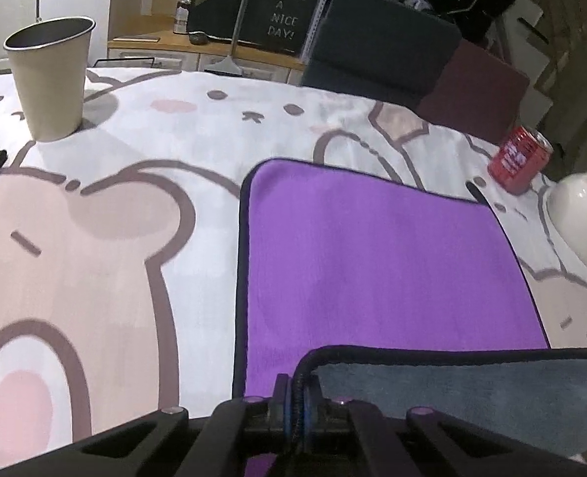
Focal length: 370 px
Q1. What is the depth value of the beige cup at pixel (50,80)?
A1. about 0.238 m

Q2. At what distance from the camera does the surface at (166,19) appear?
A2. about 1.883 m

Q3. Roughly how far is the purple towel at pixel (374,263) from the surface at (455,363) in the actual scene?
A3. about 0.114 m

